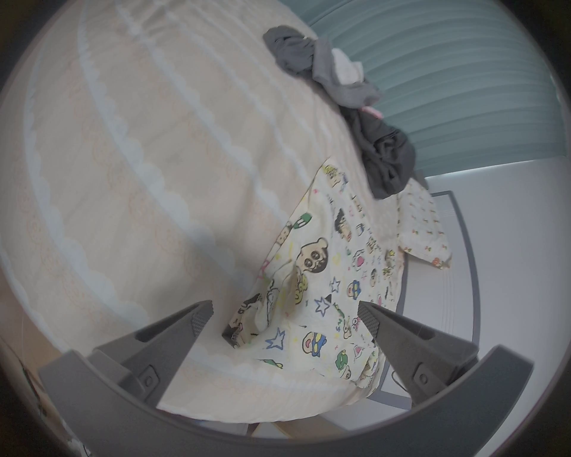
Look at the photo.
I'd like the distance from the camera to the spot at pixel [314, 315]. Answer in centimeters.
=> ~15.8 cm
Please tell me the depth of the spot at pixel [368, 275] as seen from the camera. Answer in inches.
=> ~12.7 in
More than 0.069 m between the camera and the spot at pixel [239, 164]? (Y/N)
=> Y
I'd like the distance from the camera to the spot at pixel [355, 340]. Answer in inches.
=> ~8.8 in
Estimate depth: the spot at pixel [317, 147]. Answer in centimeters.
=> ~24.4 cm
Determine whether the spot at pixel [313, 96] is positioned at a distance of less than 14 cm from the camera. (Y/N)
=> N
